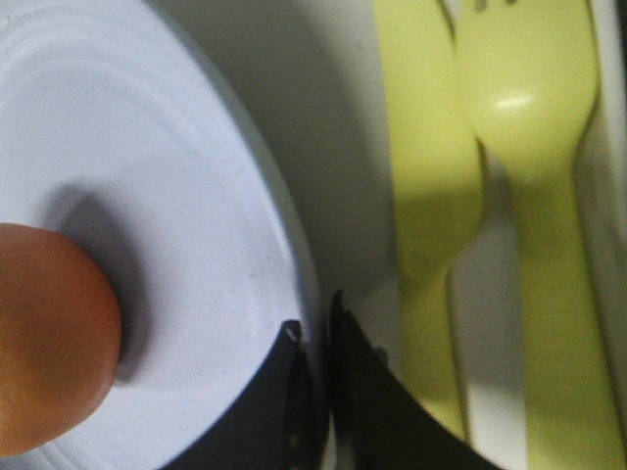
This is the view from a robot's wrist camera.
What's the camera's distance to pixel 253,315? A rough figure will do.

14 centimetres.

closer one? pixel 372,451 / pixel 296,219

Pixel 372,451.

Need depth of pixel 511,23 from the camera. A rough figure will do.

10 centimetres.

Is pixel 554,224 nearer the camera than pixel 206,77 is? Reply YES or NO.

YES.

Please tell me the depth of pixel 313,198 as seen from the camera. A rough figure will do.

14 centimetres.

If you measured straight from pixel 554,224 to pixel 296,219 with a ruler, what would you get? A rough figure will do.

6 centimetres.

